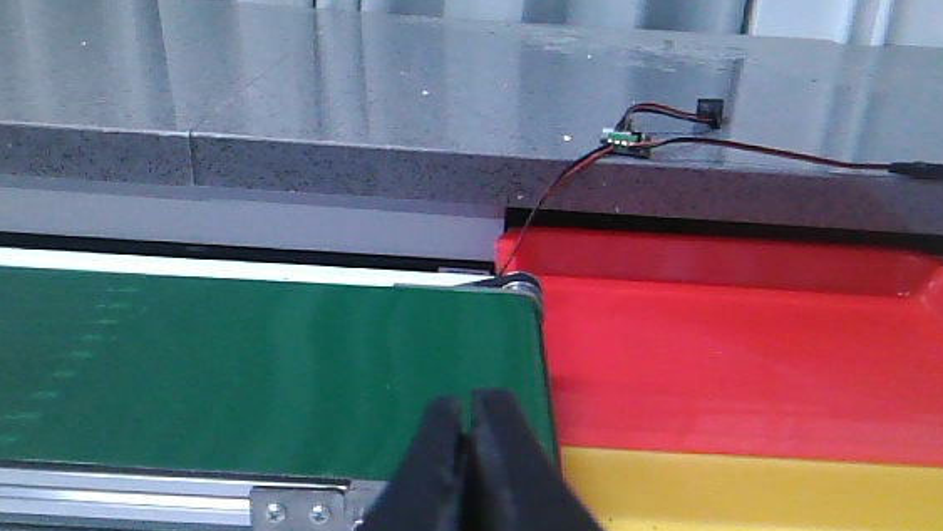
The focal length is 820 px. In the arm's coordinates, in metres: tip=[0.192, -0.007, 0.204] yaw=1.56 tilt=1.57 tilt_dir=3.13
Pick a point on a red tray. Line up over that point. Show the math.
Red tray: at (692, 344)
Spot straight below the gripper: below the image
Error right in the image ≈ 0.145 m
Error up in the image ≈ 0.368 m
Image right, in the arm's axes = (cos(yaw), sin(yaw)) = (cos(1.56), sin(1.56)) = (0.011, 1.000)
Image up, in the arm's axes = (-sin(yaw), cos(yaw)) = (-1.000, 0.011)
Move = error right × image right + error up × image up = 0.145 × (0.011, 1.000) + 0.368 × (-1.000, 0.011) = (-0.366, 0.149) m
New position = tip + move = (0.192, -0.007) + (-0.366, 0.149) = (-0.174, 0.142) m
Distance to move = √((-0.366)² + 0.149²) = 0.395 m
Lined up before the move (within 0.02 m)? 0.395 ≥ 0.02, so no
